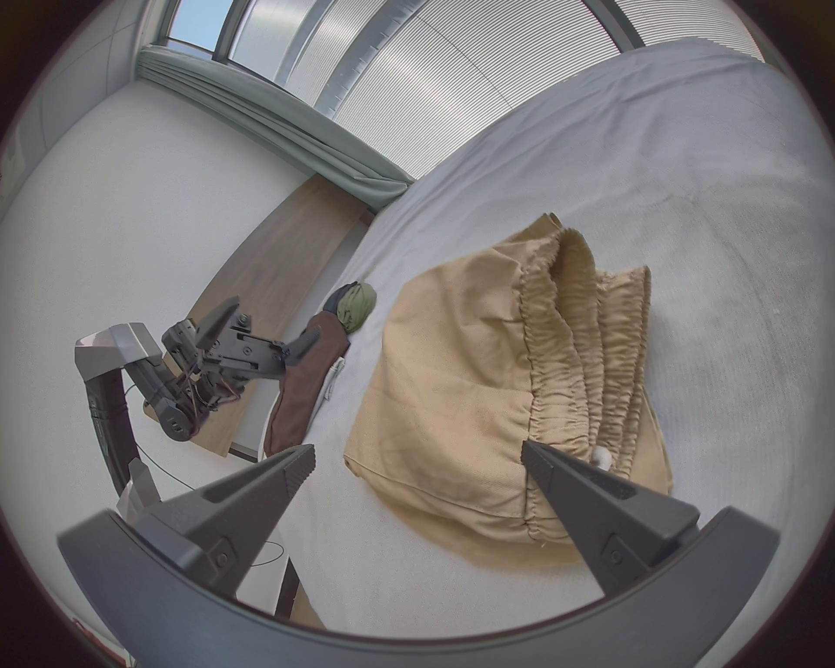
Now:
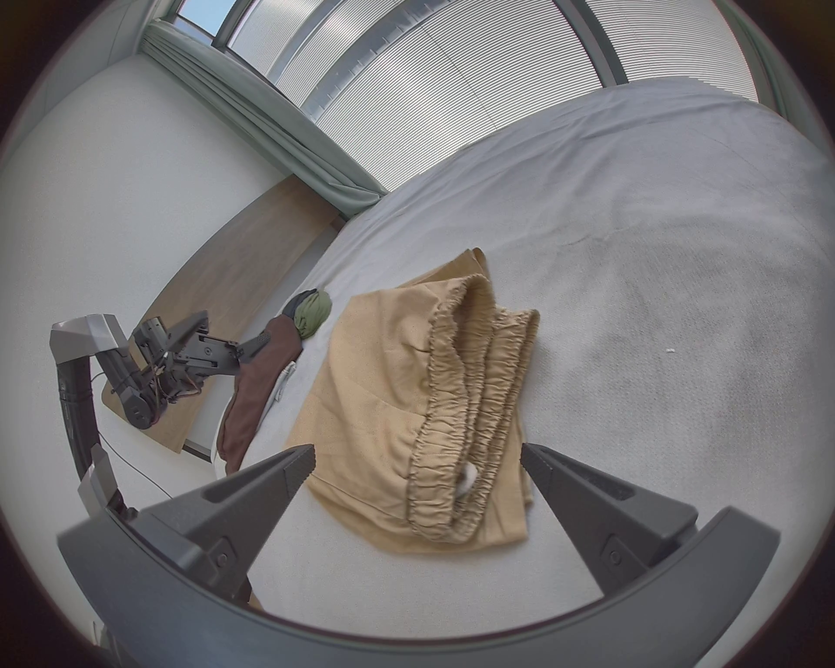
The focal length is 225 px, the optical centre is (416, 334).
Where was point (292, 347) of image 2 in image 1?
[338, 342]
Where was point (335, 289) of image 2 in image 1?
[378, 279]
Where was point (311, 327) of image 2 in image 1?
[357, 320]
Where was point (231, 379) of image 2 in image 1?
[275, 382]
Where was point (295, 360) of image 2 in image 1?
[343, 356]
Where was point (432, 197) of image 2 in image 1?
[471, 175]
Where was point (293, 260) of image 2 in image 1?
[327, 257]
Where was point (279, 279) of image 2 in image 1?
[315, 278]
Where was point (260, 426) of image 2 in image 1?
[310, 427]
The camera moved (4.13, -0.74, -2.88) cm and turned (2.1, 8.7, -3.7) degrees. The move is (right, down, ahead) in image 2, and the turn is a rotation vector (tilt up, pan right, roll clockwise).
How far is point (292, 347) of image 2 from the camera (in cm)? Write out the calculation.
Same point in image 1: (338, 342)
Lens distortion: too large to triangulate
Depth ≈ 46.6 cm
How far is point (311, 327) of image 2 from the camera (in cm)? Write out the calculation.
Same point in image 1: (357, 320)
Lens distortion: small
Corrected for the turn = (357, 320) rotated by (-2.1, -8.7, 3.7) degrees = (320, 323)
Disparity in x = 320 - 311 = 9 px, too small to triangulate
Depth ≈ 47.0 cm
